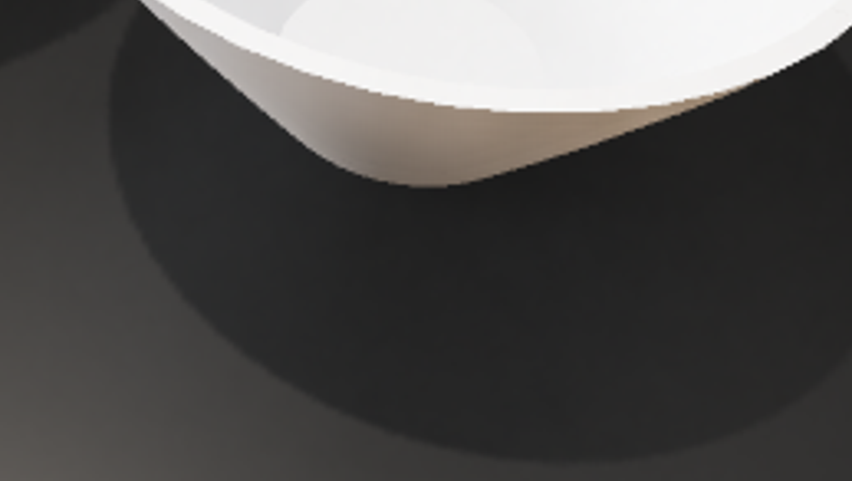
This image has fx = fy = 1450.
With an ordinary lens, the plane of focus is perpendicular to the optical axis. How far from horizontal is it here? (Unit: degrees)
Approx. 39°
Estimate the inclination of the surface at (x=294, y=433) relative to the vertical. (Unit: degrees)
Approx. 90°
